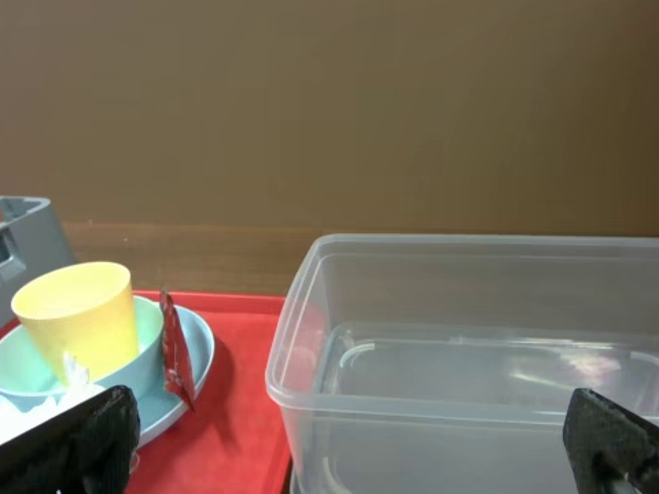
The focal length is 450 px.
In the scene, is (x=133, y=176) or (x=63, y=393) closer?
(x=63, y=393)

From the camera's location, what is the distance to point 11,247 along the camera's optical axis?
426 millimetres

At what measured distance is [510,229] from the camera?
58.5 cm

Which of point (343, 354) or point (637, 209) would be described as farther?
point (637, 209)

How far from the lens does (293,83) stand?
0.546 meters

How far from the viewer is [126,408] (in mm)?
93

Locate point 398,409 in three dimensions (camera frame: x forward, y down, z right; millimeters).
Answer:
(204, 75, 32)

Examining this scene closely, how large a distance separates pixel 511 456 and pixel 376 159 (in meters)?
0.421

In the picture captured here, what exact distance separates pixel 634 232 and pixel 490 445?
1.605ft

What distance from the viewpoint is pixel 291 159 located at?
0.589 metres

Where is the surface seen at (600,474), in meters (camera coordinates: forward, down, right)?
(0.080, 0.043, 0.051)

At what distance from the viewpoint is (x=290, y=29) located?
52.0 cm

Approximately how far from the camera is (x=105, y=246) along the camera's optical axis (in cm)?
59.3

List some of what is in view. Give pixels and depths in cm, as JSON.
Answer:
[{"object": "cup", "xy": [74, 319], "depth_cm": 29.5}]

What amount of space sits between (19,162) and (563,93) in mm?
730

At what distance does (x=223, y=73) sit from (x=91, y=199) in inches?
11.05

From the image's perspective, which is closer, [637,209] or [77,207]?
[637,209]

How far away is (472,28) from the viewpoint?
489 mm
